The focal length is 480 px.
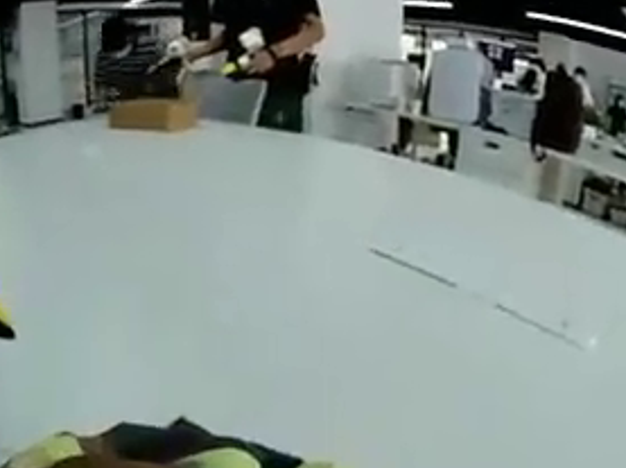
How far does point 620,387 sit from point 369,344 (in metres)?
0.249

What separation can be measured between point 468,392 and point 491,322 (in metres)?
0.132

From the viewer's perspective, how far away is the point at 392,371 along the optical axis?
13.98 inches

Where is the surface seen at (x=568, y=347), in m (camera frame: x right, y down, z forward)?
(0.259, 0.097, 0.421)

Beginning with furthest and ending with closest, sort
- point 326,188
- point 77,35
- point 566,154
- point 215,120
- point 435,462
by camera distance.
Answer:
point 77,35 > point 566,154 > point 215,120 > point 326,188 > point 435,462

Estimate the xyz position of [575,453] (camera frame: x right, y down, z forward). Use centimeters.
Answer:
(19.7, 14.1, 28.2)

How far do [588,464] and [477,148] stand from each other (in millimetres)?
2250

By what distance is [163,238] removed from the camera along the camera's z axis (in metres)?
0.574

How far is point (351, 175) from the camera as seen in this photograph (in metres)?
0.963

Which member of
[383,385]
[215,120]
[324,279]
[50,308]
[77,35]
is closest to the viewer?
[383,385]

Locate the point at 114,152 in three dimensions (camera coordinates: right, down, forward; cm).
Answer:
(-46.9, -21.0, 108.3)

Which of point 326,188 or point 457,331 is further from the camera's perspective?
point 326,188

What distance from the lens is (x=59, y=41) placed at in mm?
5000

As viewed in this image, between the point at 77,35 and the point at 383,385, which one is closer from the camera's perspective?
the point at 383,385

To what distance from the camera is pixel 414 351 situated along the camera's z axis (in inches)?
15.18

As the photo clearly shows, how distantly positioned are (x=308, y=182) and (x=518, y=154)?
67.29 inches

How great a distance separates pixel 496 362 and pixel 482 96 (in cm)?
231.4

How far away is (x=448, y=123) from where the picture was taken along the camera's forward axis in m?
2.462

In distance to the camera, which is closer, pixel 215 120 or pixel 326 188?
pixel 326 188

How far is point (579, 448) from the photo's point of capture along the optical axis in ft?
0.942

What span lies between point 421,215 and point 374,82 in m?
2.316

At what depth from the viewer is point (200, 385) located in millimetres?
313

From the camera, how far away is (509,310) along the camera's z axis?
0.480 meters
